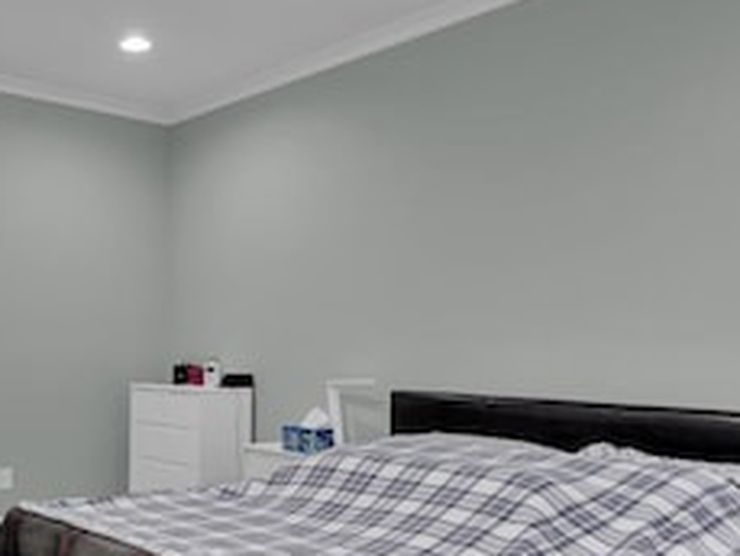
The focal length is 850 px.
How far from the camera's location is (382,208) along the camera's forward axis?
4.27m

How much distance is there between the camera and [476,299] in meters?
3.92

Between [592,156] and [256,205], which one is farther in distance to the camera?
[256,205]

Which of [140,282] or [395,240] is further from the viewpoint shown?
[140,282]

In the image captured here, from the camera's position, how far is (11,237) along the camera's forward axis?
4505mm

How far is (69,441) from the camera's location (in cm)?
474

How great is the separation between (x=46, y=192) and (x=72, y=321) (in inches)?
30.5

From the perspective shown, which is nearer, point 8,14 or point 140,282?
point 8,14

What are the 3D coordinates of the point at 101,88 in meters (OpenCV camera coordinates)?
(-1.58, -1.11, 4.86)

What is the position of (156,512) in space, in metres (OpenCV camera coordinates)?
(-0.69, 0.75, 2.62)

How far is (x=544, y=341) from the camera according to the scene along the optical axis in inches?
146

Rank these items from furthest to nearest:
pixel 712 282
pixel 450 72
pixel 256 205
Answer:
1. pixel 256 205
2. pixel 450 72
3. pixel 712 282

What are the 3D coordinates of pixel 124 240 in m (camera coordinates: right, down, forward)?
(-1.53, -0.24, 5.10)

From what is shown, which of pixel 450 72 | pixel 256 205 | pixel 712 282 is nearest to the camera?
pixel 712 282

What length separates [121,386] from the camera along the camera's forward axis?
16.6 ft

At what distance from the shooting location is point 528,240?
3787 mm

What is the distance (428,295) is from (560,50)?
1.12 meters

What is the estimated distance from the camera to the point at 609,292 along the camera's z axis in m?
3.56

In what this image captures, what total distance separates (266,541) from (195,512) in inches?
16.4

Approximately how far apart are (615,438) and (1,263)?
3.15 metres

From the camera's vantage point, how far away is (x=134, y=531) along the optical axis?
91.0 inches

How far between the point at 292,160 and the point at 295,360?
42.3 inches

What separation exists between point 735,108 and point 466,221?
3.44 feet
